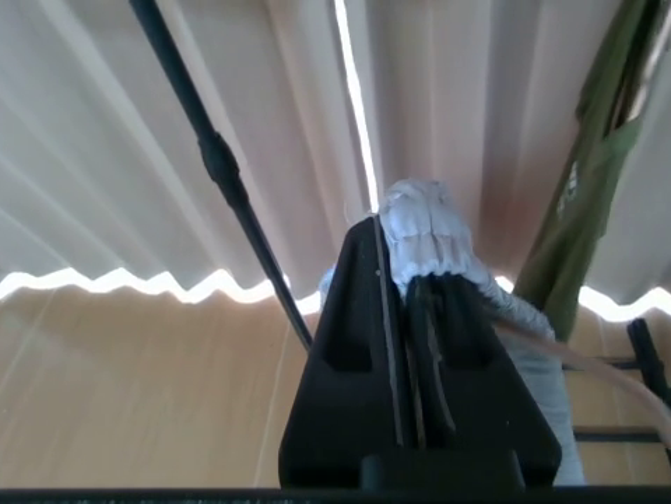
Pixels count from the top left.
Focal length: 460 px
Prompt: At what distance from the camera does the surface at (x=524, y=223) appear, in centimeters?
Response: Approximately 92.0 cm.

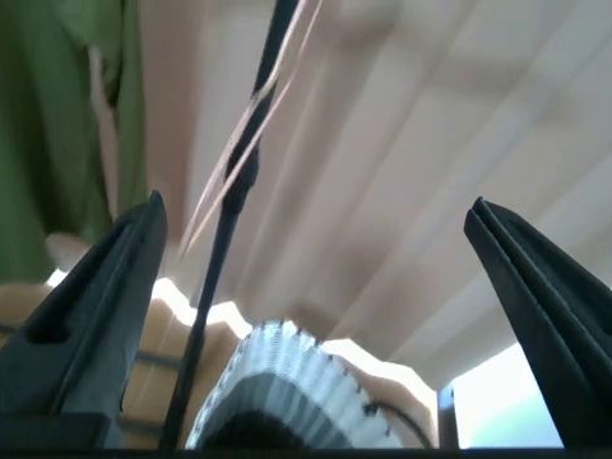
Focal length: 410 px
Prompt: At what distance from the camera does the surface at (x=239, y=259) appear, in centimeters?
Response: Approximately 97.5 cm.

